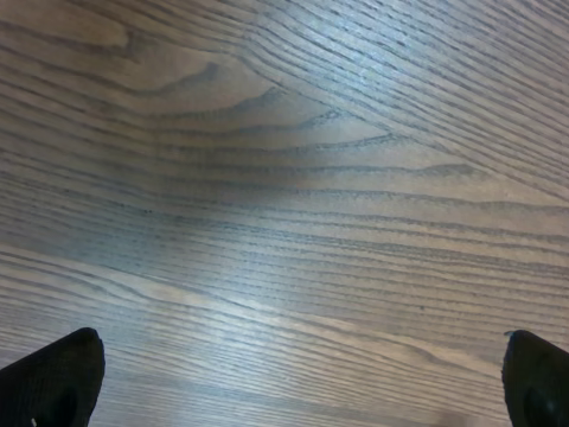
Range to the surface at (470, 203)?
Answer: 220 mm.
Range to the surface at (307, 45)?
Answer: 179 mm.
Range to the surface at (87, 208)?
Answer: 199 mm.
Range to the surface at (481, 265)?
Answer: 239 mm.
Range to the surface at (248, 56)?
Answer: 178 mm.
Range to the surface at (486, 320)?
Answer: 258 mm.
